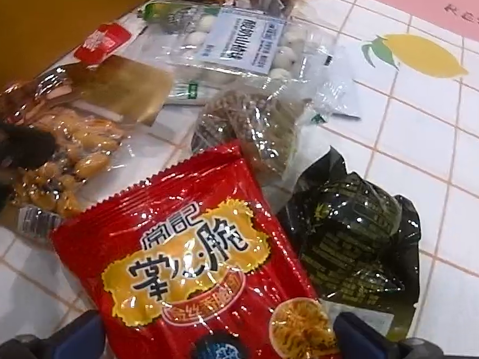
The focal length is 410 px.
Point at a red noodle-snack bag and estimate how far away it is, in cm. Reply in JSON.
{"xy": [219, 327], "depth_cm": 12.4}
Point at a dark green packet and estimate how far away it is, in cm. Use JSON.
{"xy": [353, 235], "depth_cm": 16.1}
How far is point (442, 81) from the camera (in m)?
0.260
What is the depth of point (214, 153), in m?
0.147
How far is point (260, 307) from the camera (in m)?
0.127
